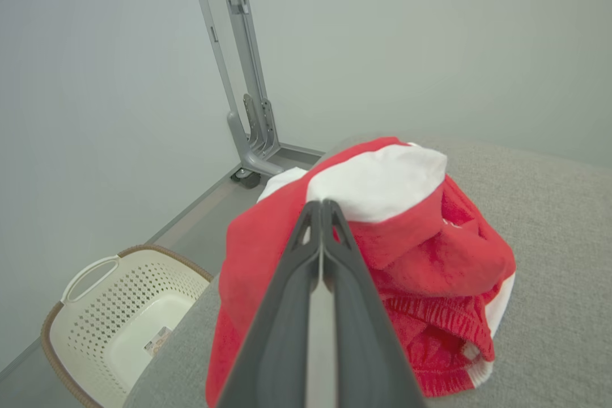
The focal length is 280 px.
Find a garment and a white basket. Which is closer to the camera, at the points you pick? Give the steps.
Garment: at (437, 255), depth ≈ 14.6 cm
White basket: at (102, 324), depth ≈ 54.6 cm
Depths: 14.6 < 54.6
Answer: garment
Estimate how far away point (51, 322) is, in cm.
44.9
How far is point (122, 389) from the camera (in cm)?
47.3
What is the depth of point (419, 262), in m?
0.144
